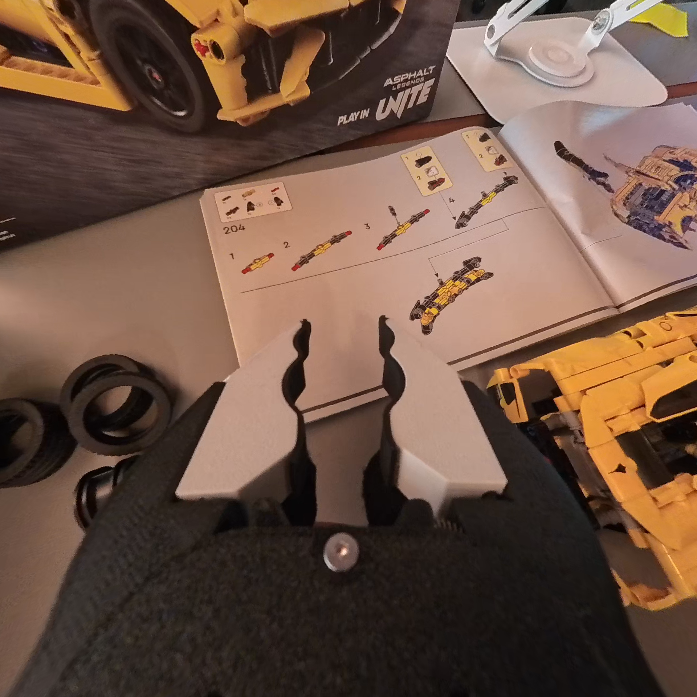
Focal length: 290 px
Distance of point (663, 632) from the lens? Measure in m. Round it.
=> 0.15m
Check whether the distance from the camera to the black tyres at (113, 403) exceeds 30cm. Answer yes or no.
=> No
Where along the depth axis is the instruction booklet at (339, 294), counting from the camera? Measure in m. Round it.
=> 0.20m
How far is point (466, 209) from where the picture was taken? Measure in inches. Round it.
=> 9in
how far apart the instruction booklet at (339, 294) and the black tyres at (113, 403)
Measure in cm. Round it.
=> 15cm
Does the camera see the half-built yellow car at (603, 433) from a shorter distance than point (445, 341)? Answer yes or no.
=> Yes
